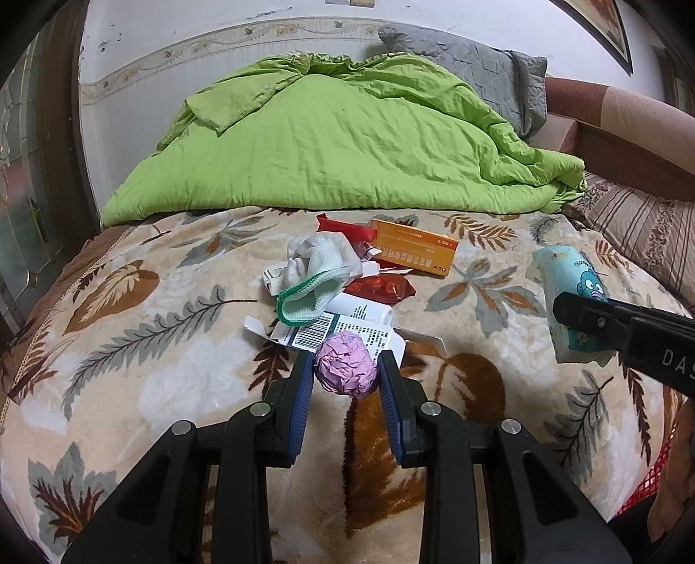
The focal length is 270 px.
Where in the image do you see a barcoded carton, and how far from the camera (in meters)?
[312,331], 0.186 meters

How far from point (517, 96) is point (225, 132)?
0.987 metres

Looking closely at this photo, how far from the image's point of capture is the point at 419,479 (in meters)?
0.123

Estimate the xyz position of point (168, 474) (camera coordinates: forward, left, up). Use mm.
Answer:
(45, 46, -48)

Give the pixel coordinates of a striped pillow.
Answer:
(643, 221)

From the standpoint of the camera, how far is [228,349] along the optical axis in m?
0.206

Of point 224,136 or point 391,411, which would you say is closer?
point 391,411

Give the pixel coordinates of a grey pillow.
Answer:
(469, 65)

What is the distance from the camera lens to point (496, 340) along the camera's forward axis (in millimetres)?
221

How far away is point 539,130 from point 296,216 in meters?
1.001

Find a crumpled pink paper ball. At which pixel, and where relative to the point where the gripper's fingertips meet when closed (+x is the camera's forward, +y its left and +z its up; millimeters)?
(345,369), offset (-24, 0, 2)

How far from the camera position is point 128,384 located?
0.163 meters

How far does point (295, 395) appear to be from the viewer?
3.40 inches

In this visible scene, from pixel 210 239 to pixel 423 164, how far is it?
45.9 centimetres

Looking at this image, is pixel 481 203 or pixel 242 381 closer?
pixel 242 381

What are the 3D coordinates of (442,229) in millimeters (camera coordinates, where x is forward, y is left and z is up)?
(423, -163, 100)

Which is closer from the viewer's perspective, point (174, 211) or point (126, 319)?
point (126, 319)

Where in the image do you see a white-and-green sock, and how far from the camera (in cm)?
(319, 278), 16.4 cm

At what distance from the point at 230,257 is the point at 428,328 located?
239 mm

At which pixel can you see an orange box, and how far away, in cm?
(414, 252), 29.5 cm

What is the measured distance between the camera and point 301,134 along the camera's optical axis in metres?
0.477

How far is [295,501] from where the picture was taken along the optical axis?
4.40 inches

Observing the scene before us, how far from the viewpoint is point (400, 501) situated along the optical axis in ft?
0.369
